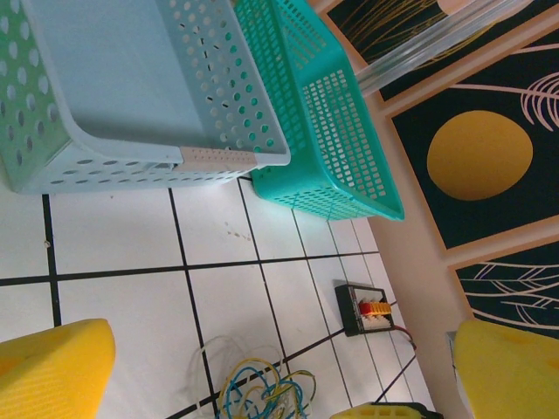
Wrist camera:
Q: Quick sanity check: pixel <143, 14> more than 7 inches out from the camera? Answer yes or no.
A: Yes
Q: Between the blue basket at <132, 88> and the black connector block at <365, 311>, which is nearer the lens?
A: The blue basket
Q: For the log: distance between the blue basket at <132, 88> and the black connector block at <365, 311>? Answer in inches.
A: 15.5 inches
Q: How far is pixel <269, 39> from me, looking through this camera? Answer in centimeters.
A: 39.1 centimeters
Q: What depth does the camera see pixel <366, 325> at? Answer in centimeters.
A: 47.4 centimeters
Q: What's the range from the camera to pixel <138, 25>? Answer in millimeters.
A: 345 millimeters
